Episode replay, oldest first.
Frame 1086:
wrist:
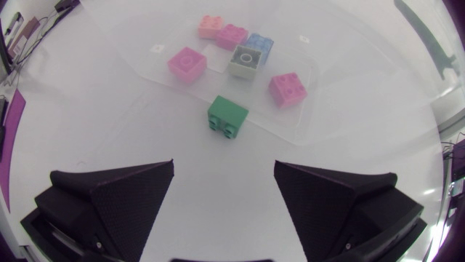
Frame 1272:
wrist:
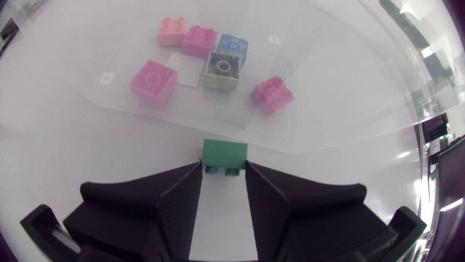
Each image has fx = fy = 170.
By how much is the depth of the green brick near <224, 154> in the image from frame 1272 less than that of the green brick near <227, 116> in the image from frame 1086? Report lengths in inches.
1.2 inches
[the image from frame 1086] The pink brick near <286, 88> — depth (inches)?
6.6 inches
